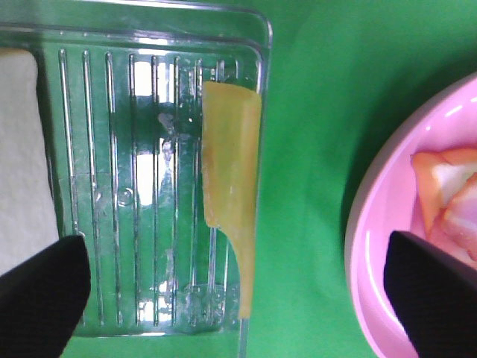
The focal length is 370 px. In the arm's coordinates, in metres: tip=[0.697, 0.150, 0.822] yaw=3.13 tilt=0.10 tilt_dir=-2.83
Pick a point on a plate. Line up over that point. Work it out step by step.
Plate: pixel (384, 206)
Spot straight below the gripper: (224, 191)
Offset right in the picture ~ 0.095 m
Offset up in the picture ~ -0.023 m
Picture right, in the arm's axes = (cos(yaw), sin(yaw)) = (cos(3.13), sin(3.13)) = (-1.000, 0.012)
Picture up, in the arm's axes = (-sin(yaw), cos(yaw)) = (-0.012, -1.000)
Move = offset right * picture right + offset up * picture up = 0.095 * (-1.000, 0.012) + (-0.023) * (-0.012, -1.000) = (-0.095, 0.024) m
Target = tip + move = (0.697, 0.150) + (-0.095, 0.024) = (0.602, 0.174) m
Length of the move = sqrt((-0.095)**2 + 0.024**2) = 0.098 m
Lined up before moving (within 0.02 m)? 0.098 >= 0.02, so no
